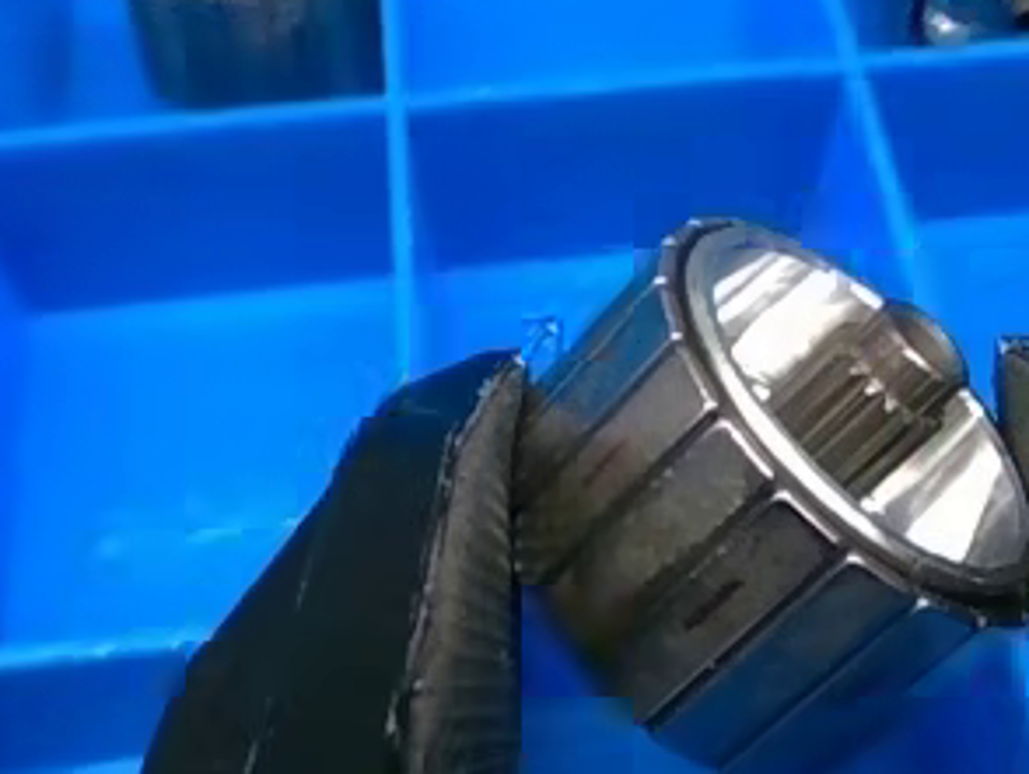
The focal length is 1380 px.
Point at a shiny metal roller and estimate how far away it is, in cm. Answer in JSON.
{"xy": [768, 492], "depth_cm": 9.2}
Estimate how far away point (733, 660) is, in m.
0.099
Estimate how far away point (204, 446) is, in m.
0.163
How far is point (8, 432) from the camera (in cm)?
15.9
